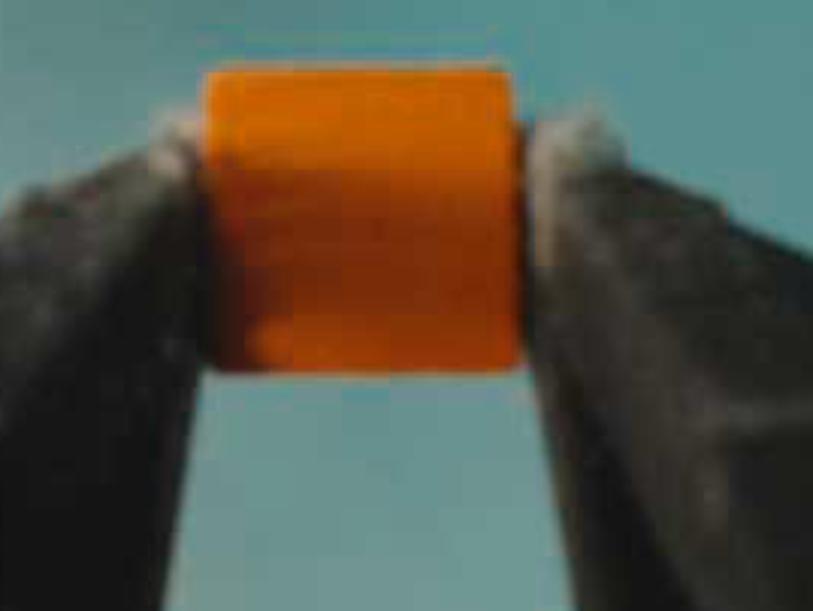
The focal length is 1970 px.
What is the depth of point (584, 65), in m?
0.329
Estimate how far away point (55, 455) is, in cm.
10.1
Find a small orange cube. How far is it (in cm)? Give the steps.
Position in the image: (364, 219)
Edge pixels: (210, 220), (521, 220)
Apparent size = 521 - 210 = 311 px
True size ≈ 2.2 cm
Depth = focal length * true size / apparent size = 1970 * 2.2 / 311 = 13.9 cm
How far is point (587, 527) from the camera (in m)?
0.128
